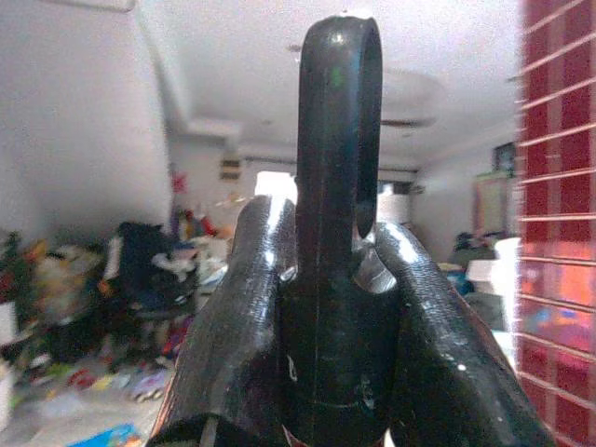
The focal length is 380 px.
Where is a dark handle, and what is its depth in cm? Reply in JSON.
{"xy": [352, 149], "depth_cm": 6.2}
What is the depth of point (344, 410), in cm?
6.4
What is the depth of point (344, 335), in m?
0.06
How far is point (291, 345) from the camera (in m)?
0.07
